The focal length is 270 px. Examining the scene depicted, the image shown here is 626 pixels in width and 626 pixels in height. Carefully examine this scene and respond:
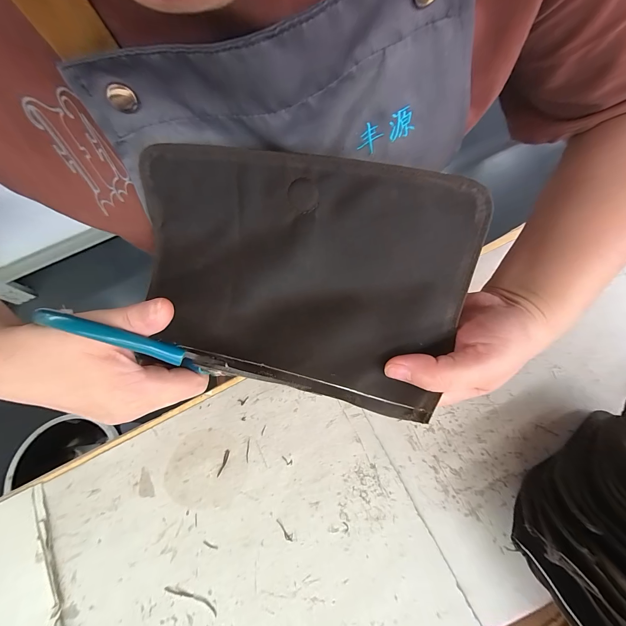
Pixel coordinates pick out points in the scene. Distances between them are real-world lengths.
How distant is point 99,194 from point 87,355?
11.4 cm

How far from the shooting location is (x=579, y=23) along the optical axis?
15.8 cm

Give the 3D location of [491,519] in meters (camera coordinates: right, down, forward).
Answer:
(0.161, 0.186, 0.245)

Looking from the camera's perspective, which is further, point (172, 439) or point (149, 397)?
point (172, 439)

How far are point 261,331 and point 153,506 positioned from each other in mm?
204

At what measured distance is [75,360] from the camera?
16.2 cm

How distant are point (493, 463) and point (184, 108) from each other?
0.377 meters

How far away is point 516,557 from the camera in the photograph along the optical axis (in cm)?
23.7

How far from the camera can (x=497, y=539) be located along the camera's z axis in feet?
0.791

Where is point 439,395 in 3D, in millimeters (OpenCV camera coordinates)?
(76, 50, 163)

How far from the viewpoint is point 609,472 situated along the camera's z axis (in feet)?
0.675

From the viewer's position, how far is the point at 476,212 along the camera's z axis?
15.6 cm

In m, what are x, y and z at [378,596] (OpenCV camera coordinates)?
(0.054, 0.237, 0.227)

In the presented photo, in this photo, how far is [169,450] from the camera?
25.8 cm

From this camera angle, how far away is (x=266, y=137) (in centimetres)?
17.8

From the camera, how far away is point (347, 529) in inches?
9.52

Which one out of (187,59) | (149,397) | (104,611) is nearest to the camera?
(187,59)

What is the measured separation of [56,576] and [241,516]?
0.513ft

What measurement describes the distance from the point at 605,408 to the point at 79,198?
0.493 metres

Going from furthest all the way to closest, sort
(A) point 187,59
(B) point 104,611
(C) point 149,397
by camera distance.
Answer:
1. (B) point 104,611
2. (C) point 149,397
3. (A) point 187,59

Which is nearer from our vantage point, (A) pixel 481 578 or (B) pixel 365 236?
(B) pixel 365 236

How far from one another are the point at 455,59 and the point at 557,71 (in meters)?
0.085
